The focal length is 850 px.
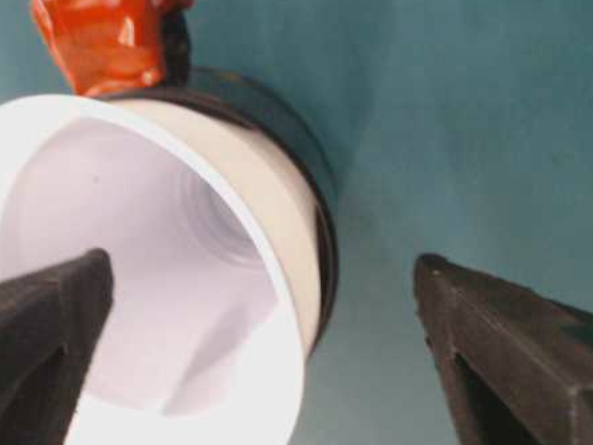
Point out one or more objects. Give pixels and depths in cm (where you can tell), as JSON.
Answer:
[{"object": "paper cup", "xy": [133, 304], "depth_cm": 19.4}, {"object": "red handle cup holder", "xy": [287, 150]}]

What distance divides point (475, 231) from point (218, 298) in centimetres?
7.5

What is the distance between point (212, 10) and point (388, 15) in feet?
0.149

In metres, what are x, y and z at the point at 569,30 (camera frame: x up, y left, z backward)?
(0.050, -0.070, -0.219)

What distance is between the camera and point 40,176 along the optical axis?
16.8 cm

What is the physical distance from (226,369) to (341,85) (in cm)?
8.3

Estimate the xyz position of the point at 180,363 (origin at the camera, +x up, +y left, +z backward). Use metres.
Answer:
(-0.032, 0.026, -0.190)

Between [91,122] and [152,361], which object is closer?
[91,122]

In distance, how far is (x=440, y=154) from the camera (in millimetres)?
228

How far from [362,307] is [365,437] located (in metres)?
0.042

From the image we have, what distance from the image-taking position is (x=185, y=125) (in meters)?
0.137

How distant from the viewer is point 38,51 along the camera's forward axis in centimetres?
22.7

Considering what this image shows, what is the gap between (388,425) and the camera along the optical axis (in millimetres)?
249

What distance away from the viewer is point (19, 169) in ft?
0.530

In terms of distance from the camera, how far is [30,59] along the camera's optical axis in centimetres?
22.7

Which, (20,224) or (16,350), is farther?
(20,224)

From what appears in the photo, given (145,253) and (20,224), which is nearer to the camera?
(20,224)

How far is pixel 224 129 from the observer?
14.6 cm
